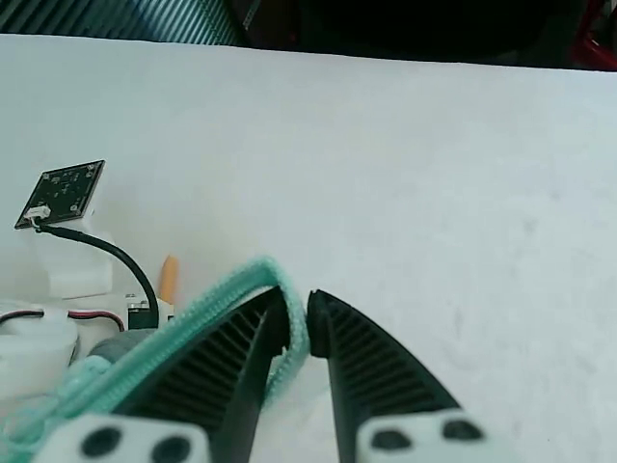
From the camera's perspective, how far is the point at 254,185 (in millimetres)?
352

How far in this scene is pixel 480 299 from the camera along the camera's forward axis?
298 mm

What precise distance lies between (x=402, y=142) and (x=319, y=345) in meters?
0.25

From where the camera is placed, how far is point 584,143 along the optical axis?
324mm

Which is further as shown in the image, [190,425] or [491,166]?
[491,166]

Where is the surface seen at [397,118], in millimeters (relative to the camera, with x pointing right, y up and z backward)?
(76, 85, -351)

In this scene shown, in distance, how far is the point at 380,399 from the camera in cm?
8.8

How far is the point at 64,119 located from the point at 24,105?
52mm

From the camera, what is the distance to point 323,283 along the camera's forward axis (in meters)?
0.32

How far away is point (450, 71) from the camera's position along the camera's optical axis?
1.178 ft

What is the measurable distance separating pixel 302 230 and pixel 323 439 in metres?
0.14

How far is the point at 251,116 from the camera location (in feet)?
1.23

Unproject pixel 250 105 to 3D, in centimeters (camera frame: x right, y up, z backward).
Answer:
(-4.6, 10.3, -38.1)

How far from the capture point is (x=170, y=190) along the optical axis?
36.3 centimetres

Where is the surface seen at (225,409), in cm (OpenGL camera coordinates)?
(-1.5, -3.6, -8.5)

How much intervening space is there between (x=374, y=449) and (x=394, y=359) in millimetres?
28

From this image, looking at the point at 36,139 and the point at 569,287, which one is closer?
the point at 569,287

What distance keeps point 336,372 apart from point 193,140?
0.31 m

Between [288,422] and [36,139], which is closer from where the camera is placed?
[288,422]

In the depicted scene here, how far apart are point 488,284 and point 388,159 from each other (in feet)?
0.38

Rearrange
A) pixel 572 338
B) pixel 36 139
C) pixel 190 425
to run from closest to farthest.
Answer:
pixel 190 425 < pixel 572 338 < pixel 36 139

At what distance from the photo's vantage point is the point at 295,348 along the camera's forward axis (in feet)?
0.41

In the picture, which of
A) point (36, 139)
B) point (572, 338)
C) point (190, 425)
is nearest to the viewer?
point (190, 425)
